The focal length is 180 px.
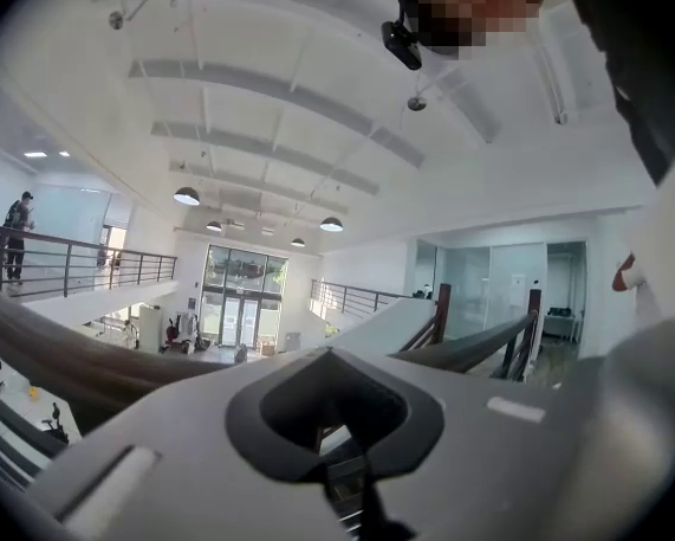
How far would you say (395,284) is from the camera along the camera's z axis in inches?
120.48

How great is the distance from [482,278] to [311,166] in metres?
3.801

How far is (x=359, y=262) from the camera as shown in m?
4.054

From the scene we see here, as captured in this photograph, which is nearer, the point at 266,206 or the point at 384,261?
the point at 384,261

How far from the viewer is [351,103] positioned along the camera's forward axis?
1.676 m

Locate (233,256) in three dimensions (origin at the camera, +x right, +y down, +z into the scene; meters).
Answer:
(-3.377, -0.449, 5.287)

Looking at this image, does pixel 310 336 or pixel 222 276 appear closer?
pixel 222 276

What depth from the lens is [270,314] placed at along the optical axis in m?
5.953

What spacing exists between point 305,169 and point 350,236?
75.90 inches

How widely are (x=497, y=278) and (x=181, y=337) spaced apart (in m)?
8.207

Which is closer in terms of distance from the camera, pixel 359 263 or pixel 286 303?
pixel 359 263

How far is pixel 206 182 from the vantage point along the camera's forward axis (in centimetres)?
337.2

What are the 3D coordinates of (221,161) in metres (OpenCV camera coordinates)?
(-2.246, -2.115, 2.760)

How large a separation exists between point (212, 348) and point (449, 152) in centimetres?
771.2

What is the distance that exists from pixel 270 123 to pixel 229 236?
3.785 m

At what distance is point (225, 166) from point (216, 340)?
530.1cm

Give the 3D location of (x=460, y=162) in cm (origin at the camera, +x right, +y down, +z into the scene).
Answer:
(165.6, -142.4, 190.5)

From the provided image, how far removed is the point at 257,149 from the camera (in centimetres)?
244.2

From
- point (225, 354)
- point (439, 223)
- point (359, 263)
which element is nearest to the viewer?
point (439, 223)

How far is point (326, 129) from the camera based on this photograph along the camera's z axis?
2.144m

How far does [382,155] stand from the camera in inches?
99.90

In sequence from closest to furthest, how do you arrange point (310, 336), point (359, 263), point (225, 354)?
point (359, 263), point (225, 354), point (310, 336)

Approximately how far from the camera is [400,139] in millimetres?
2153
